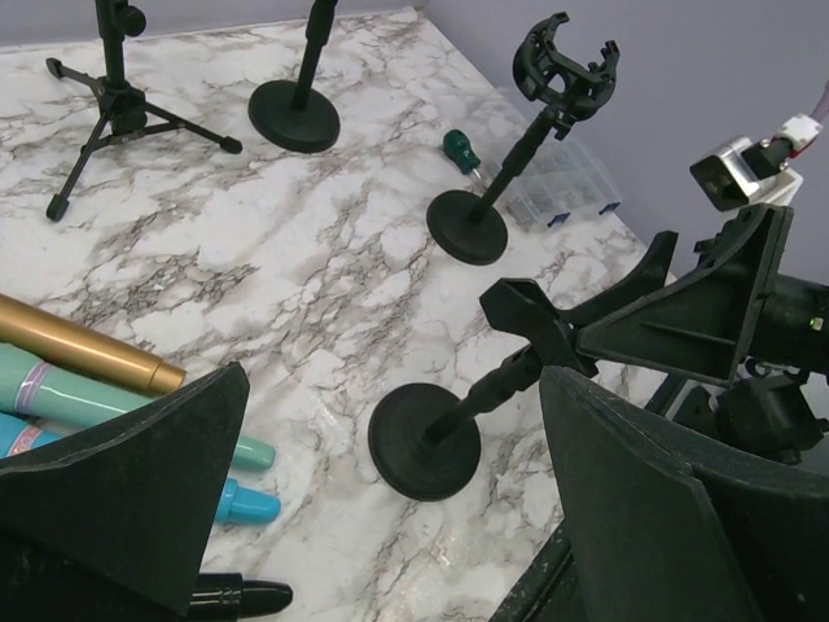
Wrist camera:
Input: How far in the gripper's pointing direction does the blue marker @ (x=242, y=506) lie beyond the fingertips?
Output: around 48 mm
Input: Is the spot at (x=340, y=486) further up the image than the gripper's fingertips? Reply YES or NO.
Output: NO
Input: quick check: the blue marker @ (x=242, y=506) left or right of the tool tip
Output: left
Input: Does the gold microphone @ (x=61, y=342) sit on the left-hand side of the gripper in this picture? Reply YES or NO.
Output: YES
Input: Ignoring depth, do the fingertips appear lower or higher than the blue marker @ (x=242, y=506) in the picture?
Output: higher
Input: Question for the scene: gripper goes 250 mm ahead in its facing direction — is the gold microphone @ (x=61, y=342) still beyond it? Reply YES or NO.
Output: NO
